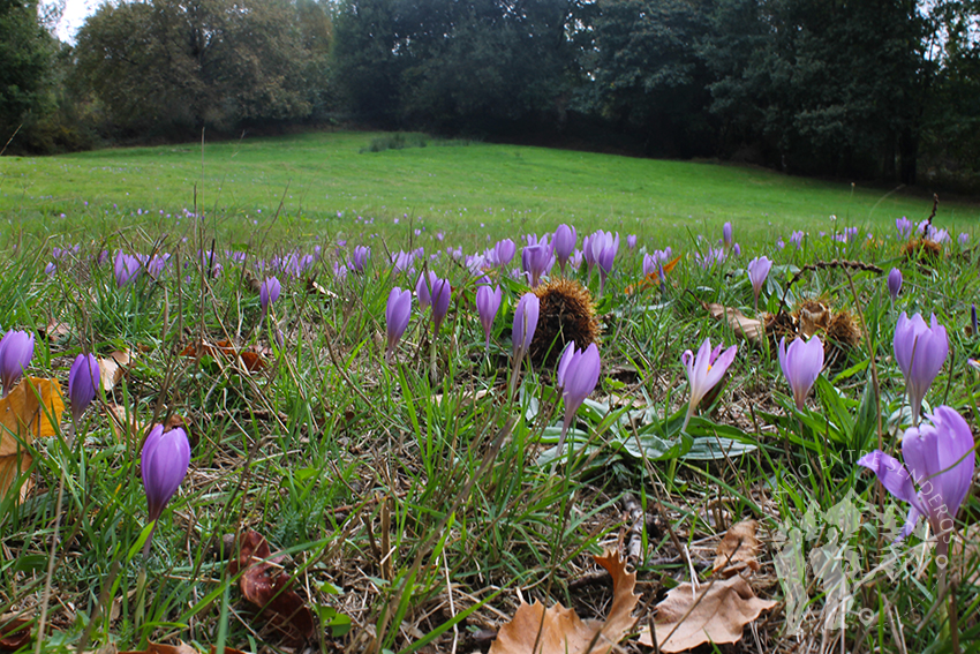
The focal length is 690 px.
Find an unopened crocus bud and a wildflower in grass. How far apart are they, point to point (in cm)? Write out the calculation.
Unopened crocus bud: at (163, 467), depth ≈ 26.0 cm
Wildflower in grass: at (929, 472), depth ≈ 23.7 cm
Offset across the image ≈ 27.2 cm
Depth offset = 26.0 − 23.7 = 2.3 cm
Distance = √(offset across the image² + depth offset²) = √(27.2² + 2.3²) = 27.3 cm
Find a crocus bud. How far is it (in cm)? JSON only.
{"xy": [919, 355], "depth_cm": 30.7}
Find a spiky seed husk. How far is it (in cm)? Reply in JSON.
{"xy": [563, 320], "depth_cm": 53.5}
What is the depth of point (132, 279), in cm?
58.0
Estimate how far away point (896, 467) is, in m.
0.24
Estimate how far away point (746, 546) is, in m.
0.32
